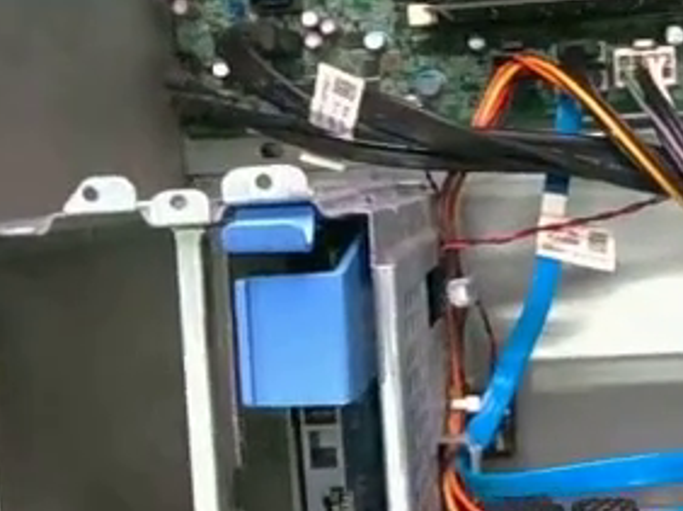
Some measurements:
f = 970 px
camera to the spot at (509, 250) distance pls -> 13.3 inches
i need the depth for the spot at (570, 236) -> 10.8 inches
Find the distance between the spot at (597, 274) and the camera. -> 13.1 inches
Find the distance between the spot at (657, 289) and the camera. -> 13.0 inches
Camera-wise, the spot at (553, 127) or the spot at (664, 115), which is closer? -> the spot at (664, 115)
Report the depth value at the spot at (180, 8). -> 13.0 inches
